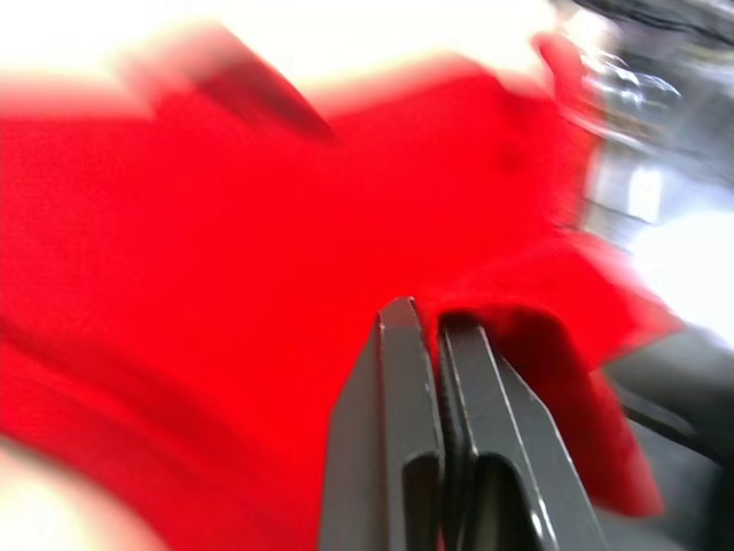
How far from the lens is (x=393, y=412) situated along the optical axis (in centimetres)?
6.1

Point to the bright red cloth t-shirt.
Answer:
[207,264]

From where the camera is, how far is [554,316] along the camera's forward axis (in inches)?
3.09

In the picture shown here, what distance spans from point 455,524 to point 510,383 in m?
0.021

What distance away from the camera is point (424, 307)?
0.078 m

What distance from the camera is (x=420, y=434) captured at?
0.189 feet

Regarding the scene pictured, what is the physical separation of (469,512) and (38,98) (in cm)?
21.0

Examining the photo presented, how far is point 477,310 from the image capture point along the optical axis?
0.252 ft

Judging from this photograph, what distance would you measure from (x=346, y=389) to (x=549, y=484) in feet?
0.100

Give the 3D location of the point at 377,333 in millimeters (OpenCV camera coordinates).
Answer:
(2, 10, 75)

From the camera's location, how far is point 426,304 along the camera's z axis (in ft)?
0.259

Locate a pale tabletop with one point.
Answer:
[344,35]

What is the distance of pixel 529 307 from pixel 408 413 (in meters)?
0.031

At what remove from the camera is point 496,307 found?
78 mm

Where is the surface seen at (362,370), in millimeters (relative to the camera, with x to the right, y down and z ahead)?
(0, 15, 71)

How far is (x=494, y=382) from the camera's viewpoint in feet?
0.218
